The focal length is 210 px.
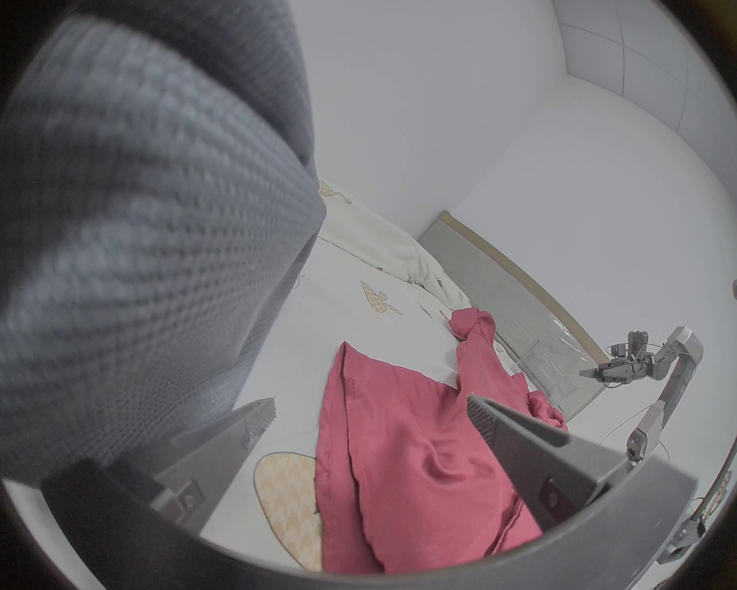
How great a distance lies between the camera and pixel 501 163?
1254 millimetres

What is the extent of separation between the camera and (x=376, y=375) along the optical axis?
0.146 m

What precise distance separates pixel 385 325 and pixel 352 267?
13.6cm

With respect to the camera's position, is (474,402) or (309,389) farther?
(309,389)

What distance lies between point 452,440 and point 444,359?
0.164 metres

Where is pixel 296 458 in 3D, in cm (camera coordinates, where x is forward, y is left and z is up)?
(7.3, 3.2, -7.2)

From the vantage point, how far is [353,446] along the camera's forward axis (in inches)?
3.52

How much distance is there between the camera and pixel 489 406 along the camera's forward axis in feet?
0.238

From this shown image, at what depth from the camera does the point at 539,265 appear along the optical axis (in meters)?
1.040

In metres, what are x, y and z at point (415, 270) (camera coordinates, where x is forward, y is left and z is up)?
(0.575, -0.136, 0.072)

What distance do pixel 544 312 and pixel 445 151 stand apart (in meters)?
1.065

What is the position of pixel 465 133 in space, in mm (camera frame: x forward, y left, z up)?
(969, -588, 975)

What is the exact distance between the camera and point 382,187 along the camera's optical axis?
0.969 metres

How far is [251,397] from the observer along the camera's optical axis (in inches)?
3.25

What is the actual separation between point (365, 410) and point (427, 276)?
54.4cm

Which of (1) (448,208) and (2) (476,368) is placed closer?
(2) (476,368)

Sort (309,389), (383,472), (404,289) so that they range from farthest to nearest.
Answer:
1. (404,289)
2. (309,389)
3. (383,472)

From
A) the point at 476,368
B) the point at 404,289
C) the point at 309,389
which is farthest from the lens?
the point at 404,289

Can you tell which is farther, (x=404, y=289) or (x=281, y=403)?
(x=404, y=289)

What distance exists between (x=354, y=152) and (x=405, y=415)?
0.935 metres

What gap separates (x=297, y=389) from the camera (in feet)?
0.342

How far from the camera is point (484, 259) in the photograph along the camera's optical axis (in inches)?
46.34

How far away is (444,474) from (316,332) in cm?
13.1
